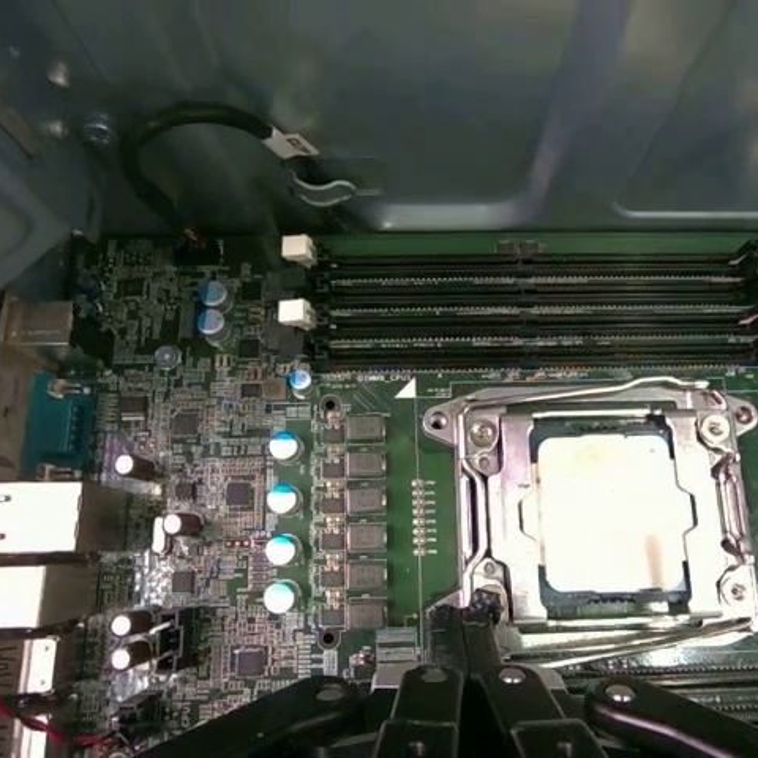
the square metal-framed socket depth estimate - 179 millimeters.
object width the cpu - 49 millimeters.
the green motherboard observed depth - 183 millimeters.
